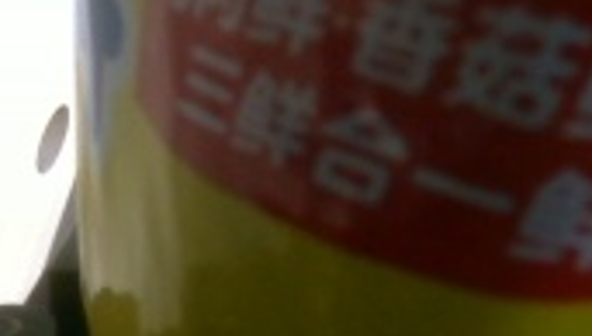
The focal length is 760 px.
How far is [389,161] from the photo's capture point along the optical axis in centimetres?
5.2

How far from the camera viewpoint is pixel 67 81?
0.52m

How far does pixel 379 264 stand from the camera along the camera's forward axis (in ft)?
0.18

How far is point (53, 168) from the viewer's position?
1.810 feet

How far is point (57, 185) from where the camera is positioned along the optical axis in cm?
57.1

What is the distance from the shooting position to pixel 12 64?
414 mm

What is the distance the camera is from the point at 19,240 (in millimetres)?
526

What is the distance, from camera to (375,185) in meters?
0.05
